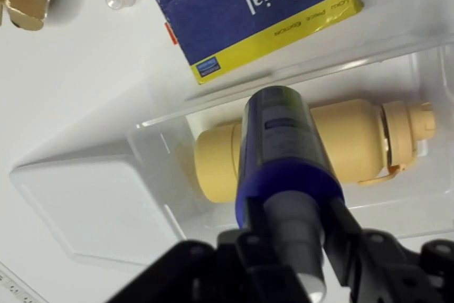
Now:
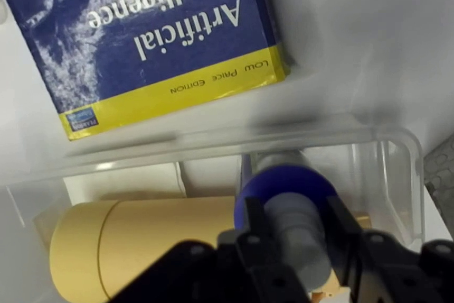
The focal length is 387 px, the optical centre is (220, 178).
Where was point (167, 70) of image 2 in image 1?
[272, 18]
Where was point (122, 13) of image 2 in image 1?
out of view
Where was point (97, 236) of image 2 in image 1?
[229, 150]
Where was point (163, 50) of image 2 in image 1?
[268, 4]
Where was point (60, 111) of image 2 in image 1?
[191, 63]
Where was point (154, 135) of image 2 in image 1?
[255, 72]
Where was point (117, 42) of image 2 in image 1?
[233, 4]
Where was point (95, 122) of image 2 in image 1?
[218, 67]
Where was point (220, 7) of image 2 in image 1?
out of view
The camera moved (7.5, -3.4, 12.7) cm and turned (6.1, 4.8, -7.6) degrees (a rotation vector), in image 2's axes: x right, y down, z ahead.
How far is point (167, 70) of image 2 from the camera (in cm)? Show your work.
Match in image 1: (272, 18)
Lens distortion: small
Without the rotation = (272, 18) rotated by (-6.1, -4.8, 7.6) degrees = (255, 71)
Parallax in x = 255 − 167 = 88 px
Pixels from centre = 255 − 220 = 35 px
Depth = (focal length × move right − pixels from centre × move ahead) / parallax = (387 × 7.5 − 35 × 12.7) / 88 = (2902.5 − 444.5) / 88 = 2458 / 88 = 27.9 cm
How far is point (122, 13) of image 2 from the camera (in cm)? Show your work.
Match in image 1: out of view, so can't triangulate
Depth by eye ≈ 27.1 cm
